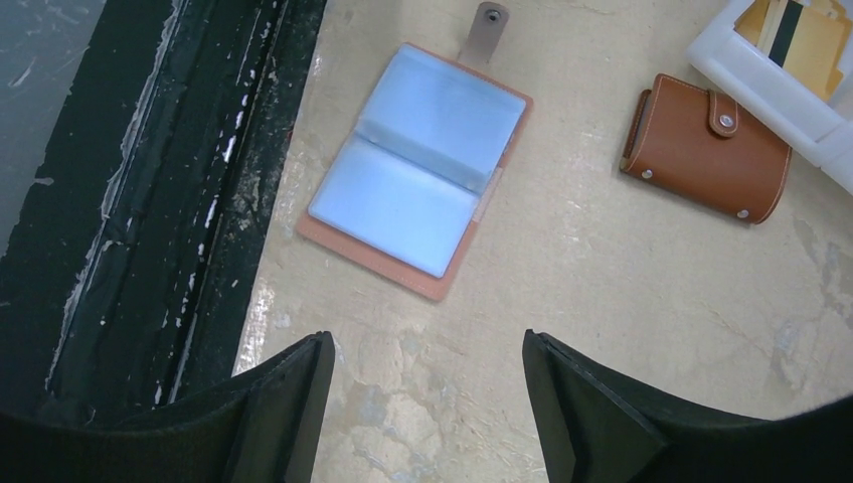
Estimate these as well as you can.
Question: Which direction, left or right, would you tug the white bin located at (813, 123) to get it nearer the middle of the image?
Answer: Left

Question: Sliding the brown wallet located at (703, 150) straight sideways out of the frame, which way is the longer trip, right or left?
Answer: Left

